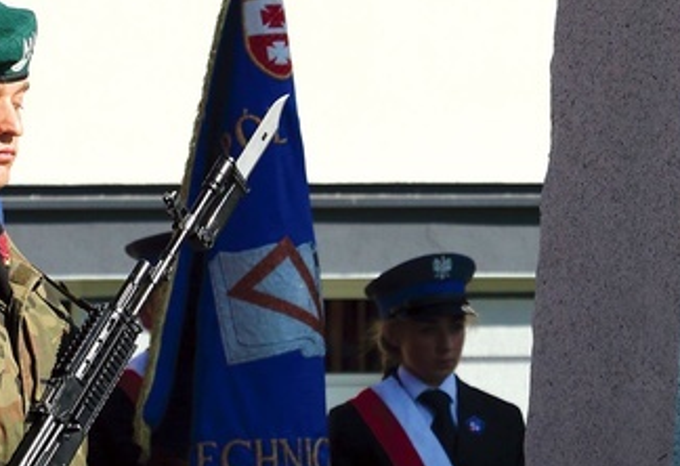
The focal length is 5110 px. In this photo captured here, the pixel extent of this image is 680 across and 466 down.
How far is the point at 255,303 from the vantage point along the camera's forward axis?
11905mm

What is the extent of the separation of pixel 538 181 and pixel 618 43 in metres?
9.33

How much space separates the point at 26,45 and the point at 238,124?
170 inches

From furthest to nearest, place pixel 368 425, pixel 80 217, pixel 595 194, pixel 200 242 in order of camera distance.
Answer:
pixel 80 217
pixel 368 425
pixel 200 242
pixel 595 194

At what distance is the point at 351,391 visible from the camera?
16953 millimetres

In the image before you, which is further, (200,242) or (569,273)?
(200,242)

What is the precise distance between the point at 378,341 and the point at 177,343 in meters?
0.47

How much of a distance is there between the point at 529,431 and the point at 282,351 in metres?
4.06

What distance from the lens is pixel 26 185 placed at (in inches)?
660

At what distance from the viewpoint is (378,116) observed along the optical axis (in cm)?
1692

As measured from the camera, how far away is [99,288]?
16.7 metres

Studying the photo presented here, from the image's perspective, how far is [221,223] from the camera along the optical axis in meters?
9.68

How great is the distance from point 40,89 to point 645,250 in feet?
31.3

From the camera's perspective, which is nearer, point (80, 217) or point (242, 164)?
point (242, 164)

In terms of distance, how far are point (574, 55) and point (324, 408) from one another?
424 cm

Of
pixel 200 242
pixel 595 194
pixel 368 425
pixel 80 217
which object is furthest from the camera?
pixel 80 217

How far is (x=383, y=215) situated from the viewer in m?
16.7

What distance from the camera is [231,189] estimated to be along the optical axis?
9747 mm

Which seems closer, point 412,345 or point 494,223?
point 412,345

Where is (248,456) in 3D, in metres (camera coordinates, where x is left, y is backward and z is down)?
(0.21, -11.68, 0.51)

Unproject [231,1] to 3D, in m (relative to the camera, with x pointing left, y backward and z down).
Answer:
(0.26, -12.33, -0.56)

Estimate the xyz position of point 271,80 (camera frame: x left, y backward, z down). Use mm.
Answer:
(163, -12171, -363)

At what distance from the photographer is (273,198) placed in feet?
39.5
